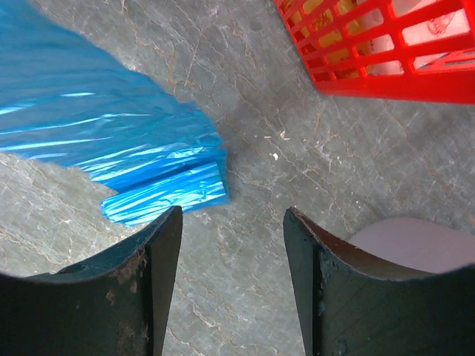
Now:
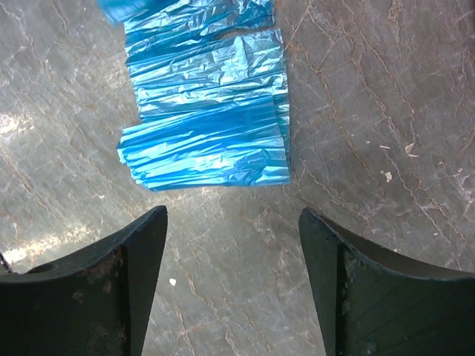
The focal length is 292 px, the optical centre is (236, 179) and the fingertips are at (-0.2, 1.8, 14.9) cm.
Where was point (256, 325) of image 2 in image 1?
[214, 292]
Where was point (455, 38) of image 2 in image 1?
[288, 62]
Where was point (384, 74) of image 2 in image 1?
[253, 90]
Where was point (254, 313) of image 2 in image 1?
[210, 283]
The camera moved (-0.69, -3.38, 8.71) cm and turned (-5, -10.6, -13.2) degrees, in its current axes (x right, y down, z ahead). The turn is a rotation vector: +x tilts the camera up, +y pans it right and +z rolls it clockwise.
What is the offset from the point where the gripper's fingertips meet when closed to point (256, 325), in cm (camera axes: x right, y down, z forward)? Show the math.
Match in image 1: (214, 292)
Lens distortion: small
With the camera's turn undone = (214, 292) rotated by (5, 10.6, 13.2) degrees = (246, 262)
Parallax in y = 262 - 325 = -63 px
Pixels from centre = 262 - 179 = 83 px
Depth = (focal length * move down - pixels from centre * move ahead) / parallax = (292 * (-3.38) - 83 * 8.71) / (-63) = (-986.96 - 722.93) / (-63) = -1709.89 / (-63) = 27.1 cm
Right of the camera ~ 1.9 cm
Down from the camera ~ 13.7 cm
From the fingertips = (right, down, depth) - fingertips = (1.9, 13.7, 27.1) - (-0.2, 1.8, 14.9) = (2.1, 11.9, 12.2) cm
If I closed now, would that point be between the fingertips? no
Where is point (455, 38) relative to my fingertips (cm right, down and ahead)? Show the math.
Match in image 1: (288, 62)
Lens distortion: small
With the camera's turn undone = (288, 62) rotated by (5, 10.6, 13.2) degrees = (381, 46)
Parallax in x = 381 - 455 = -74 px
Pixels from centre = 381 - 236 = 145 px
Depth = (focal length * move right - pixels from centre * move ahead) / parallax = (292 * (-0.69) - 145 * 8.71) / (-74) = (-201.48 - 1262.95) / (-74) = -1464.43 / (-74) = 19.8 cm
Right of the camera ~ 15.1 cm
Down from the camera ~ -9.6 cm
From the fingertips = (right, down, depth) - fingertips = (15.1, -9.6, 19.8) - (-0.2, 1.8, 14.9) = (15.3, -11.4, 4.9) cm
If I closed now, would that point be between the fingertips? no
